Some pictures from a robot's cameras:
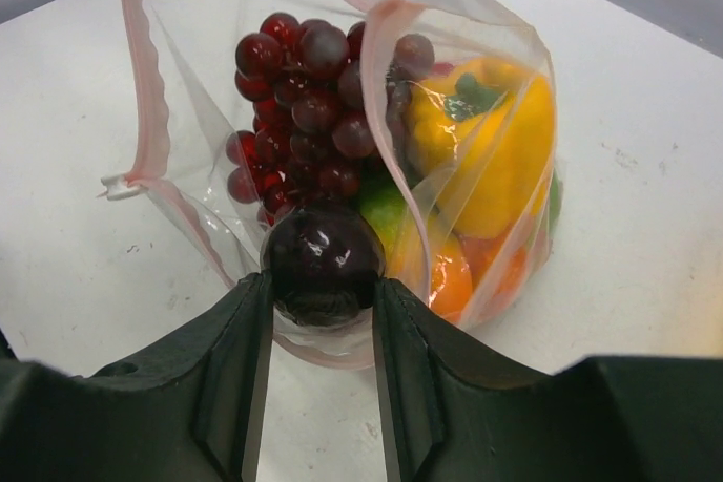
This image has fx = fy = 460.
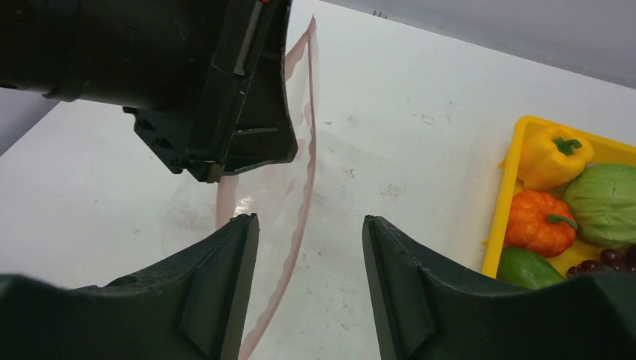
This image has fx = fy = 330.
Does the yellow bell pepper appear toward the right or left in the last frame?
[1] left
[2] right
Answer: [2] right
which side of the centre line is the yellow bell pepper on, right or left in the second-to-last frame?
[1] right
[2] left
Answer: [1] right
